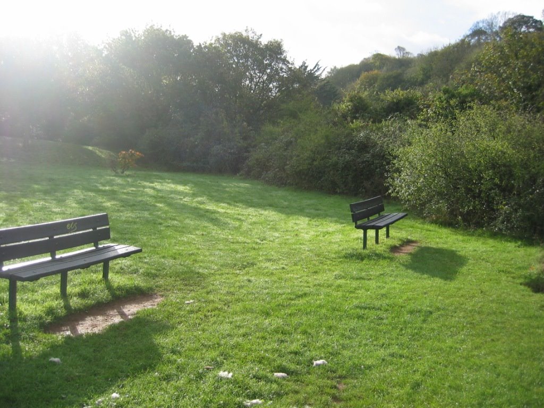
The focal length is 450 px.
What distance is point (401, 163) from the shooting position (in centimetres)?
1392

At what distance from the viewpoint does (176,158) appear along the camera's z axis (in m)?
31.1

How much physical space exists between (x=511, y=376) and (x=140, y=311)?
4.05 metres

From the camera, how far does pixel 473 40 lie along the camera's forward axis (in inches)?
1622

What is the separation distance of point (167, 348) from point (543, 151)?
10798 millimetres

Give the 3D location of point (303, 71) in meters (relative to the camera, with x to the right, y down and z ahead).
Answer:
(2.71, -11.33, 38.22)

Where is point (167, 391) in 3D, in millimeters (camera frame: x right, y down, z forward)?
(-863, 1544, 3660)

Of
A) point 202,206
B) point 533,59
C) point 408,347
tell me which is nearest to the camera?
point 408,347

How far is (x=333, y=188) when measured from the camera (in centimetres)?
1986

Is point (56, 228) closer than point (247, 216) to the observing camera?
Yes

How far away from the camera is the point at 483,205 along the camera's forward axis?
38.0ft

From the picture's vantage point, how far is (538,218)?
1031 centimetres

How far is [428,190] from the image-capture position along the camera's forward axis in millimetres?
12656

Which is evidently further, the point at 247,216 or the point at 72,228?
the point at 247,216

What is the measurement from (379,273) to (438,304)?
1604 mm

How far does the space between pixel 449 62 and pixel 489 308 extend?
35890mm

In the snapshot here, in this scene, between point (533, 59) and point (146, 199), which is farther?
point (533, 59)

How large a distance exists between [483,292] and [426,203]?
21.9ft

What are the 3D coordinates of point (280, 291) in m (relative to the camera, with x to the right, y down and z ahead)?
(0.12, 1.26, 6.41)

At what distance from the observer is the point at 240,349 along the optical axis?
448 cm

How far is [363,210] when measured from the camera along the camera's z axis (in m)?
9.92

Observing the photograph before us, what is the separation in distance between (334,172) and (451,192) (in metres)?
7.72

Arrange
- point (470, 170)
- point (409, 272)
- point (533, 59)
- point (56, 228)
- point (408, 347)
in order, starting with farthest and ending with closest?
point (533, 59), point (470, 170), point (409, 272), point (56, 228), point (408, 347)
